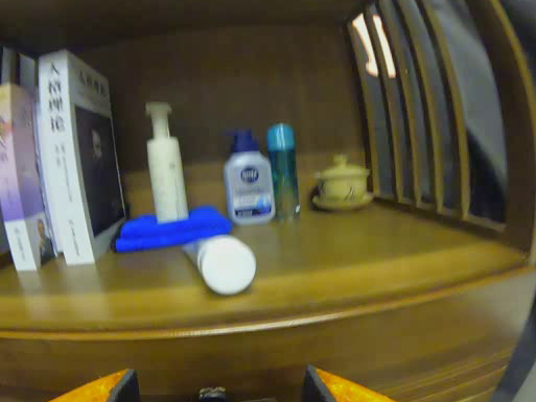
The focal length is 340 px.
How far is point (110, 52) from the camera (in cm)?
46.0
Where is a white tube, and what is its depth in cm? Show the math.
Pixel: (222, 261)
Endpoints: (199, 272), (255, 258)
Size in pixels = sqrt((255 - 199)^2 + (272 - 258)^2) = 58 px
Physical size ≈ 3.9 cm
Depth = focal length * physical size / size in pixels = 340 * 3.9 / 58 = 22.9 cm
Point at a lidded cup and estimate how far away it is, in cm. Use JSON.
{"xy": [342, 182], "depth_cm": 43.5}
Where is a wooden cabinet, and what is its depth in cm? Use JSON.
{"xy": [218, 343], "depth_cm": 19.6}
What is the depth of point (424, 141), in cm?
36.1
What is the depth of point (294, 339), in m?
0.195
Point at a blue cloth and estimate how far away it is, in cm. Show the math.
Pixel: (170, 230)
Endpoints: (116, 239), (228, 219)
Size in pixels = sqrt((228 - 116)^2 + (239 - 219)^2) = 114 px
Physical size ≈ 13.2 cm
Depth = focal length * physical size / size in pixels = 340 * 13.2 / 114 = 39.4 cm
